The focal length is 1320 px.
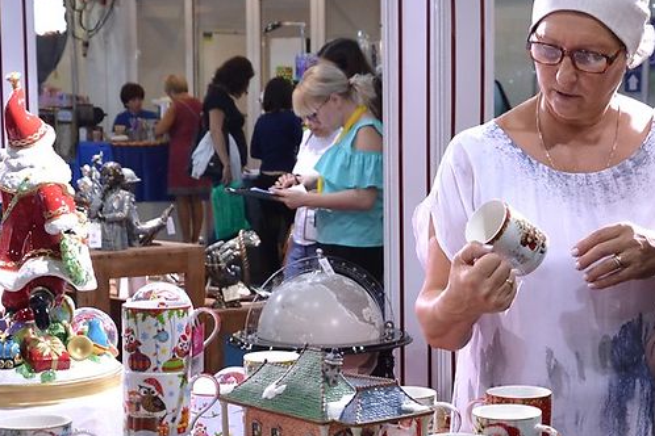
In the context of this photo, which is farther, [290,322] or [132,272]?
[132,272]

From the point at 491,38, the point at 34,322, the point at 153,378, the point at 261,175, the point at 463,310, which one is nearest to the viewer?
the point at 153,378

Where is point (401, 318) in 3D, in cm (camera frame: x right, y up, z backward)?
(21, -28, -366)

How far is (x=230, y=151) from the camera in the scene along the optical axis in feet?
24.9

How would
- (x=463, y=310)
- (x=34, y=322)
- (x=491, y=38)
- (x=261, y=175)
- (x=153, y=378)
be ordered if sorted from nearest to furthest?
(x=153, y=378)
(x=463, y=310)
(x=34, y=322)
(x=491, y=38)
(x=261, y=175)

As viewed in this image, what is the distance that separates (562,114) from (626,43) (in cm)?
15

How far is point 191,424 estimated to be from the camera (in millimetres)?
1629

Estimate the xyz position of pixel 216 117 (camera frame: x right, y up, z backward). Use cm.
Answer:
(-63, 57, -763)

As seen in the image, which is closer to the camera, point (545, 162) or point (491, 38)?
point (545, 162)

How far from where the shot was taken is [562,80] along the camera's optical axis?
2037mm

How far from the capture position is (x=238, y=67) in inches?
303

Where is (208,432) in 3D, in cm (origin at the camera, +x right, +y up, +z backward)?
(-18, -32, -199)

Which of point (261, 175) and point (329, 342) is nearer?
point (329, 342)

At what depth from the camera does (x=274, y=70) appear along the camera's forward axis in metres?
9.21

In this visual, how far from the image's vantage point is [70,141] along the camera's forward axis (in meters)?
8.71

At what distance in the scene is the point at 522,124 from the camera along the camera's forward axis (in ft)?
7.23

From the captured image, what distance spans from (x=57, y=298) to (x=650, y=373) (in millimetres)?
1032

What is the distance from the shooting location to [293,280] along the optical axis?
2214mm

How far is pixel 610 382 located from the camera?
2.07 m

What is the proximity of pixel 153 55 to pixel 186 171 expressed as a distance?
94.2 inches

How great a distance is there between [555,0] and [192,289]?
239 centimetres

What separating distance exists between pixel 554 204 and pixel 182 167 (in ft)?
19.5

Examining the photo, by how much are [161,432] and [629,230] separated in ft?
2.63
